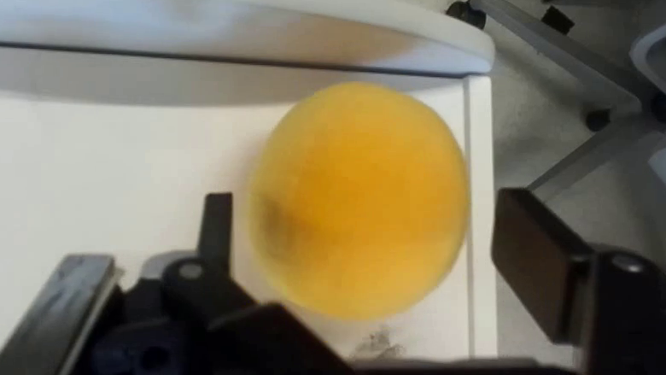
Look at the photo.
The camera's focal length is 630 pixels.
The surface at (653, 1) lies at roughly 28.9 inches from the camera.
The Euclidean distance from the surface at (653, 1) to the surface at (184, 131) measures 27.2 inches.
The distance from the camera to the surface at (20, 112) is 7.3 inches.
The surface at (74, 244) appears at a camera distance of 7.5 inches.
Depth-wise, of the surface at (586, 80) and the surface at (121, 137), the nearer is the surface at (121, 137).
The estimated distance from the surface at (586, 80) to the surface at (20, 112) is 42.8 inches.
